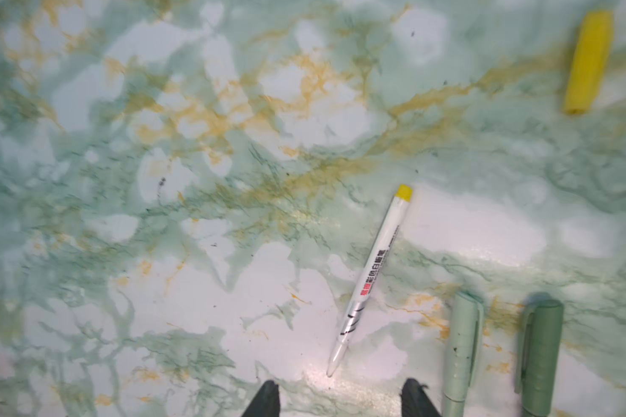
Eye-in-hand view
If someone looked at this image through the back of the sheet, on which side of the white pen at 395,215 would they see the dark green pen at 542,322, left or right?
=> Left
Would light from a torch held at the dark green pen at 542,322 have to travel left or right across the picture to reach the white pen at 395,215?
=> Left
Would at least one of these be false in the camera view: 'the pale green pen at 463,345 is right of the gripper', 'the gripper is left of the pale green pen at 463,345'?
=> No
